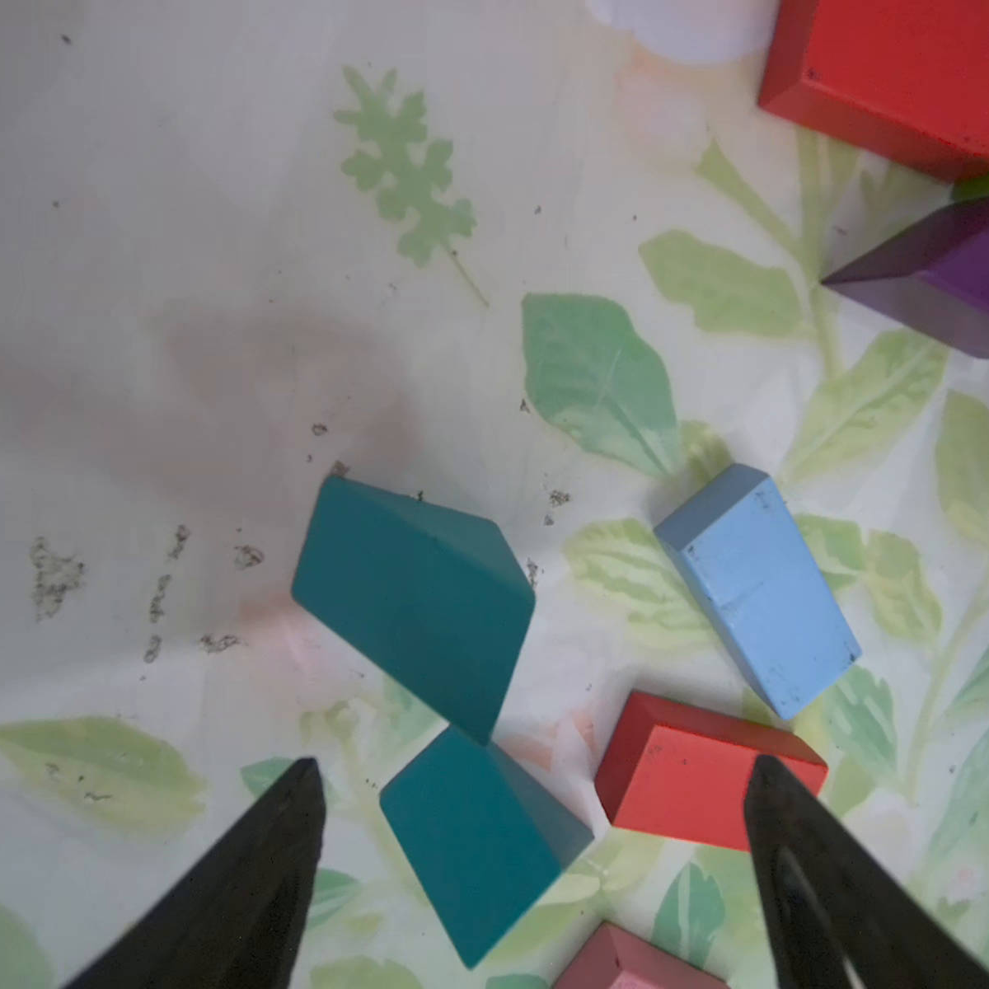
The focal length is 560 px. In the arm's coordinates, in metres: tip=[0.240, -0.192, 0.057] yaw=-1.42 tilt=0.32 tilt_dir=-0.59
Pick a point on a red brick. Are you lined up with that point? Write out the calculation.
Red brick: at (692, 787)
Where the gripper would land: (501, 646)
Gap right in the picture ~ 0.049 m
Gap up in the picture ~ -0.039 m
Picture right, in the arm's axes = (cos(yaw), sin(yaw)) = (cos(-1.42), sin(-1.42)) = (0.150, -0.989)
Picture up, in the arm's axes = (-sin(yaw), cos(yaw)) = (0.989, 0.150)
Move = gap right * picture right + gap up * picture up = 0.049 * (0.150, -0.989) + (-0.039) * (0.989, 0.150) = (-0.031, -0.054) m
Goal = tip + move = (0.240, -0.192) + (-0.031, -0.054) = (0.209, -0.246) m
Distance to move = sqrt((-0.031)**2 + (-0.054)**2) = 0.062 m
Lined up (within 0.02 m)? 0.062 >= 0.02, so no
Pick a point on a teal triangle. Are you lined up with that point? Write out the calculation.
Teal triangle: at (408, 592)
Where the gripper would land: (501, 646)
Gap right in the picture ~ -0.021 m
Gap up in the picture ~ 0.026 m
Picture right, in the arm's axes = (cos(yaw), sin(yaw)) = (cos(-1.42), sin(-1.42)) = (0.150, -0.989)
Picture up, in the arm's axes = (-sin(yaw), cos(yaw)) = (0.989, 0.150)
Move = gap right * picture right + gap up * picture up = -0.021 * (0.150, -0.989) + 0.026 * (0.989, 0.150) = (0.023, 0.025) m
Goal = tip + move = (0.240, -0.192) + (0.023, 0.025) = (0.263, -0.167) m
Distance to move = sqrt(0.023**2 + 0.025**2) = 0.034 m
Lined up (within 0.02 m)? 0.034 >= 0.02, so no
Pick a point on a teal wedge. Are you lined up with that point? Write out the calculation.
Teal wedge: at (477, 840)
Where the gripper would land: (501, 646)
Gap right in the picture ~ -0.010 m
Gap up in the picture ~ -0.037 m
Picture right, in the arm's axes = (cos(yaw), sin(yaw)) = (cos(-1.42), sin(-1.42)) = (0.150, -0.989)
Picture up, in the arm's axes = (-sin(yaw), cos(yaw)) = (0.989, 0.150)
Move = gap right * picture right + gap up * picture up = -0.010 * (0.150, -0.989) + (-0.037) * (0.989, 0.150) = (-0.038, 0.004) m
Goal = tip + move = (0.240, -0.192) + (-0.038, 0.004) = (0.202, -0.188) m
Distance to move = sqrt((-0.038)**2 + 0.004**2) = 0.038 m
Lined up (within 0.02 m)? 0.038 >= 0.02, so no
